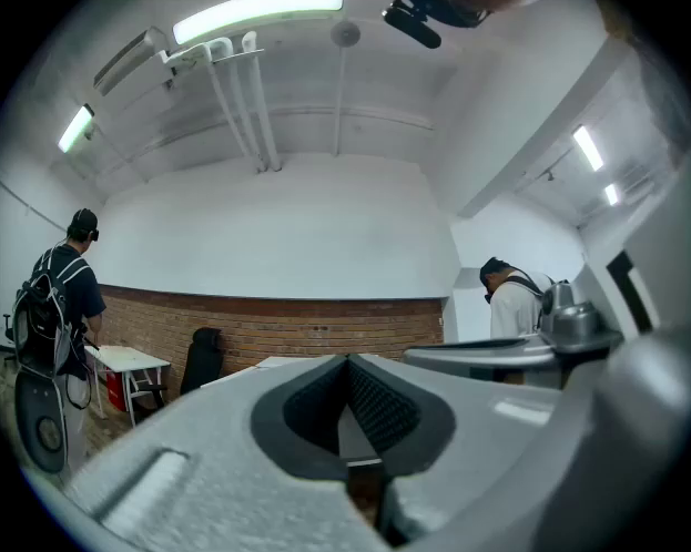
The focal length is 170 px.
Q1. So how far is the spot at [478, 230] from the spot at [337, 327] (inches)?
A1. Around 63.6 inches

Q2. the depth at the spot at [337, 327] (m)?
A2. Around 1.352 metres

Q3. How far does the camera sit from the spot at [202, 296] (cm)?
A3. Around 131.6 centimetres

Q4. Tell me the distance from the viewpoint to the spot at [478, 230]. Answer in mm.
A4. Around 1341 millimetres

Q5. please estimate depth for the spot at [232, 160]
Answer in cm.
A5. Around 161.2 centimetres

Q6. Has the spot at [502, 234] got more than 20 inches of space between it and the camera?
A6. Yes

